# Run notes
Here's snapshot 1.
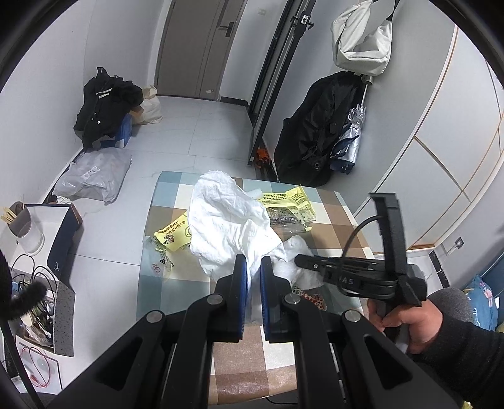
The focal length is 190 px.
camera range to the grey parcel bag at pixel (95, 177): 26 in
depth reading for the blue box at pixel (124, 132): 39 in
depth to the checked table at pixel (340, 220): 16 in
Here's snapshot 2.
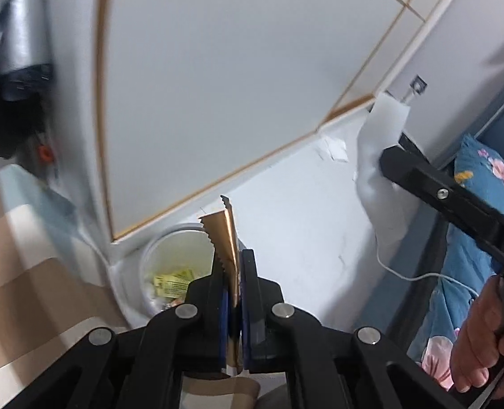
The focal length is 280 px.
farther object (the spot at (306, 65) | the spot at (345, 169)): The spot at (345, 169)
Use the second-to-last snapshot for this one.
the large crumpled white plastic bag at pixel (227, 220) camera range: 6 in
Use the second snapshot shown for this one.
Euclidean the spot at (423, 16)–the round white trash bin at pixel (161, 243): 52 in
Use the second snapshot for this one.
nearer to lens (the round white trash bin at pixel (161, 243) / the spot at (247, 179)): The round white trash bin at pixel (161, 243)
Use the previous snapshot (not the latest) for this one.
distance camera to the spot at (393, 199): 6 in
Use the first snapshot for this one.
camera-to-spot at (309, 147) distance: 22 in
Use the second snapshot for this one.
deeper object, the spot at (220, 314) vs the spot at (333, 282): The spot at (333, 282)
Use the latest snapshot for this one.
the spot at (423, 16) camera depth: 32 in
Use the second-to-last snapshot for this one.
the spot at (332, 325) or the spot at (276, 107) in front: The spot at (332, 325)
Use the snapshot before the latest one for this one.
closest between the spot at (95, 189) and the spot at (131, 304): The spot at (131, 304)
